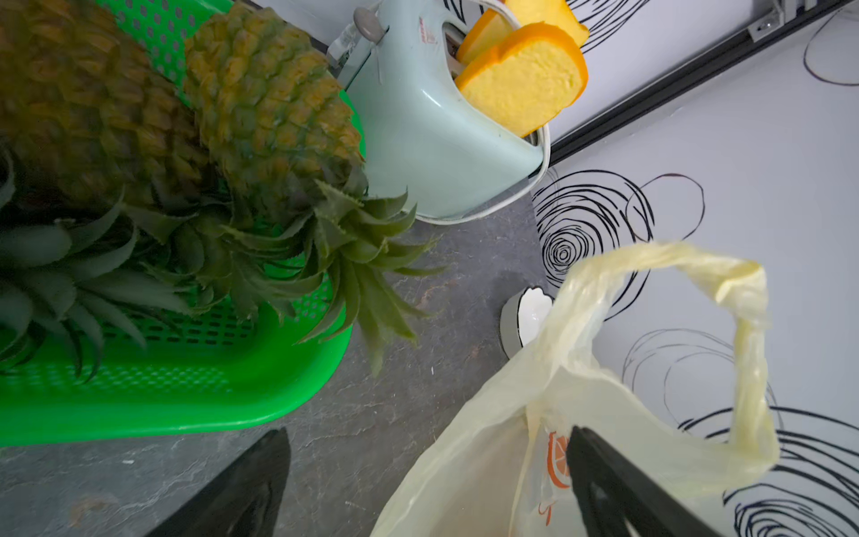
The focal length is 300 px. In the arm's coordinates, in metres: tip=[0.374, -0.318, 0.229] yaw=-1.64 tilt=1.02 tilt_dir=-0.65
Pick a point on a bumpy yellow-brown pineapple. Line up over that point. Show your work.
Bumpy yellow-brown pineapple: at (261, 88)
Going straight down, the gripper lands at: (291, 412)
Offset right in the image ≈ -0.055 m
Offset up in the image ≈ 0.164 m
Image right, in the arm's axes = (cos(yaw), sin(yaw)) = (cos(-1.64), sin(-1.64)) = (-0.069, -0.998)
Image up, in the arm's axes = (-sin(yaw), cos(yaw)) = (0.998, -0.069)
Move = offset right · image right + offset up · image up = -0.055 · (-0.069, -0.998) + 0.164 · (0.998, -0.069) = (0.167, 0.044) m
Goal = tip + move = (0.374, -0.318) + (0.167, 0.044) = (0.541, -0.274) m
Length of the move = √(0.167² + 0.044²) = 0.173 m
Already lined up (within 0.02 m)? 0.173 ≥ 0.02, so no
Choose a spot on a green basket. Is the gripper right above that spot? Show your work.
Green basket: at (222, 375)
Going straight down, the gripper lands at: (291, 412)
Offset right in the image ≈ -0.032 m
Offset up in the image ≈ 0.021 m
Image right, in the arm's axes = (cos(yaw), sin(yaw)) = (cos(-1.64), sin(-1.64)) = (-0.069, -0.998)
Image up, in the arm's axes = (-sin(yaw), cos(yaw)) = (0.998, -0.069)
Move = offset right · image right + offset up · image up = -0.032 · (-0.069, -0.998) + 0.021 · (0.998, -0.069) = (0.023, 0.030) m
Goal = tip + move = (0.374, -0.318) + (0.023, 0.030) = (0.397, -0.288) m
Length of the move = √(0.023² + 0.030²) = 0.038 m
Lined up (within 0.02 m)? 0.038 ≥ 0.02, so no
